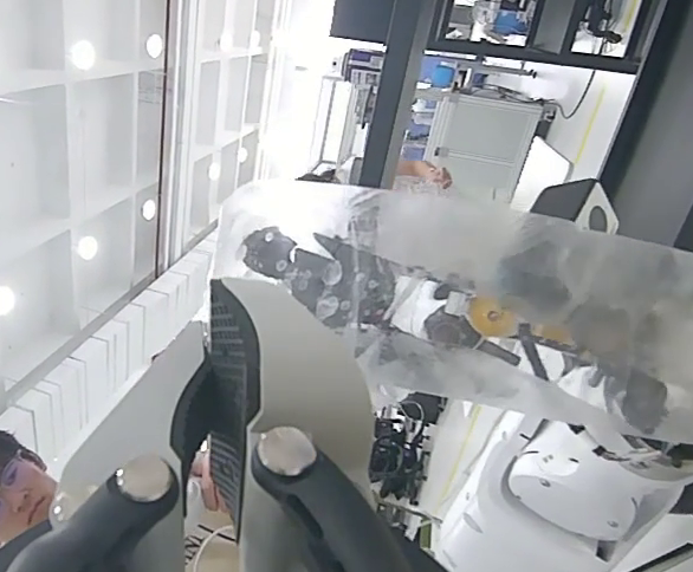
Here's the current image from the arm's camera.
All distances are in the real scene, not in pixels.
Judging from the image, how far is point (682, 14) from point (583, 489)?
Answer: 26.5 in
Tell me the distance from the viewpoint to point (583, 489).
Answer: 15.0 in
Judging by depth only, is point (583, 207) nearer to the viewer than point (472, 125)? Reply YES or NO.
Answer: YES
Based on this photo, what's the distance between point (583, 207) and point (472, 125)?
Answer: 130.9 in
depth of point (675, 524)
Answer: 61.2 in
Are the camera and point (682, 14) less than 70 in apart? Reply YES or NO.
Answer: YES
